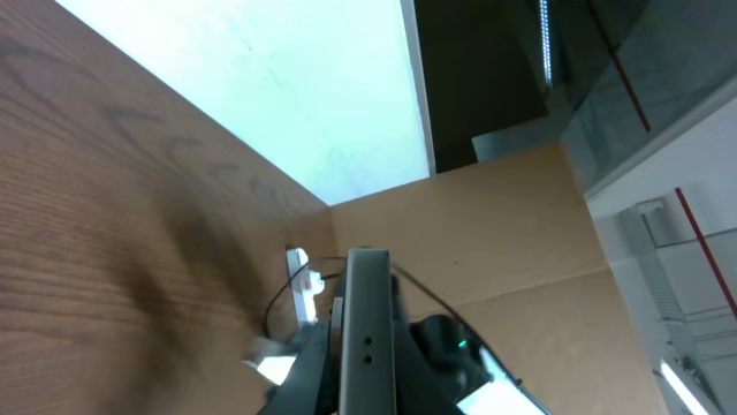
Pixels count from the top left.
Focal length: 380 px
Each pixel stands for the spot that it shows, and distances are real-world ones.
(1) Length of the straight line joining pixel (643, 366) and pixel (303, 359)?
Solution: 122.0 cm.
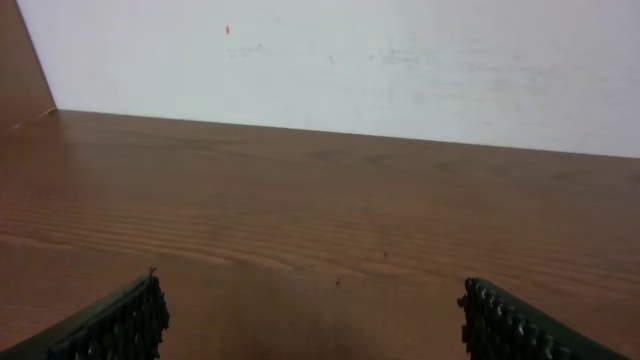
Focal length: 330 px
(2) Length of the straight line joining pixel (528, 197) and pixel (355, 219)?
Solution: 27.0 cm.
